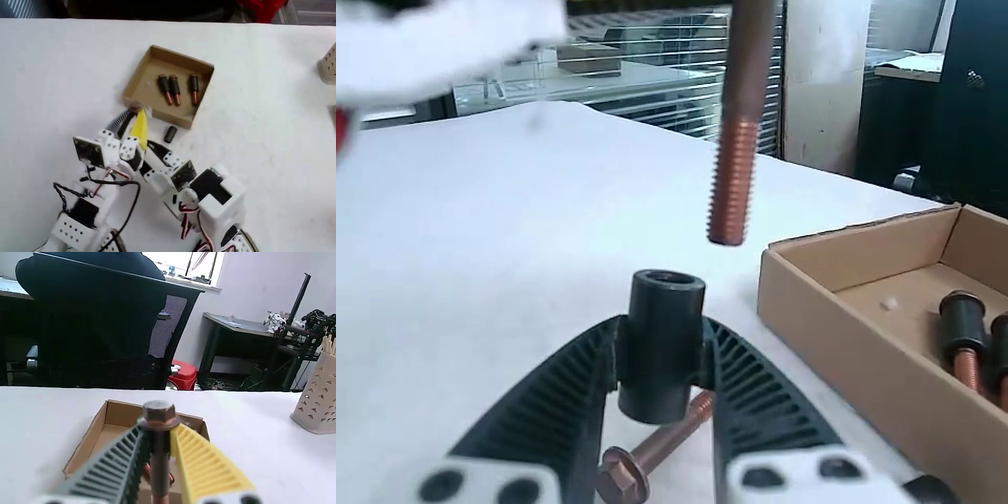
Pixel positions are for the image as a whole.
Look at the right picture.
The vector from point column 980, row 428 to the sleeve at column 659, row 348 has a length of 11 centimetres.
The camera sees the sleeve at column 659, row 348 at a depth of 12 centimetres.
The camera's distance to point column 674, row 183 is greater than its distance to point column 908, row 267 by 17 centimetres.
